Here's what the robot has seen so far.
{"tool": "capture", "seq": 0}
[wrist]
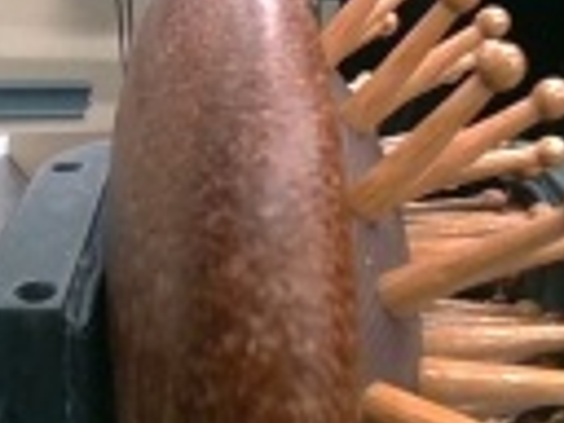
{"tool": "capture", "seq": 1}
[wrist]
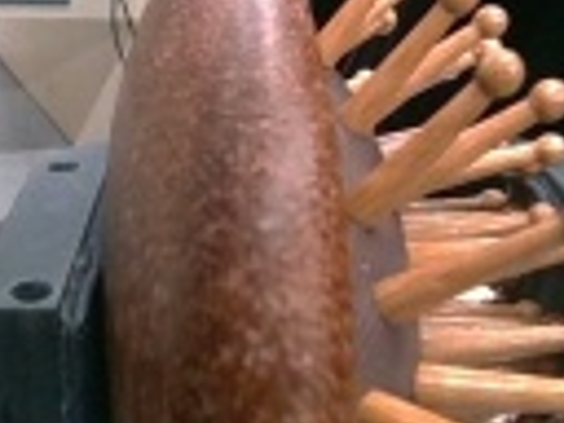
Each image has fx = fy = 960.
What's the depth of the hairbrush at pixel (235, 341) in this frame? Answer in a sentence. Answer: From where the picture was taken, the hairbrush at pixel (235, 341) is about 2.7 in away.
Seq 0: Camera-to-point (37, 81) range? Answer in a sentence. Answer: The z-distance from the camera to point (37, 81) is 57.0 in.
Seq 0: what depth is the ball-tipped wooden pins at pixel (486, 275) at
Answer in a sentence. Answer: The distance from the camera to the ball-tipped wooden pins at pixel (486, 275) is 3.6 in.
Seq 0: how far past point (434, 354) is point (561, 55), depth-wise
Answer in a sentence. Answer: The additional distance from the camera to point (561, 55), beyond point (434, 354), is 53.8 in.
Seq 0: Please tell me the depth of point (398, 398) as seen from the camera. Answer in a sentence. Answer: Along the camera's viewing axis, point (398, 398) is 3.3 in out.
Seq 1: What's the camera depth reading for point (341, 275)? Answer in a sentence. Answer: Along the camera's viewing axis, point (341, 275) is 2.8 in out.
